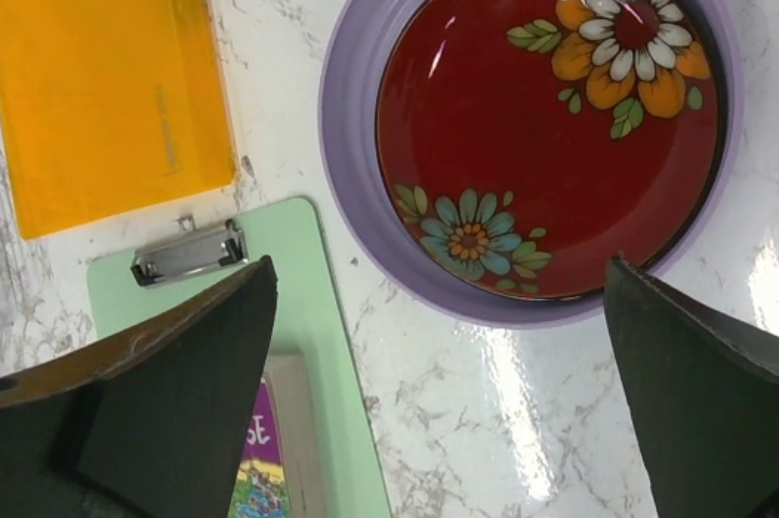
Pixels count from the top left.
Operator: Viewed in portrait after an anticlockwise quarter-turn, does the dark red plate at (523, 135) lie toward the top or bottom?
Robot: top
Operator: Is the dark red plate at (523, 135) closer to the image's right edge than to its left edge?
Robot: yes
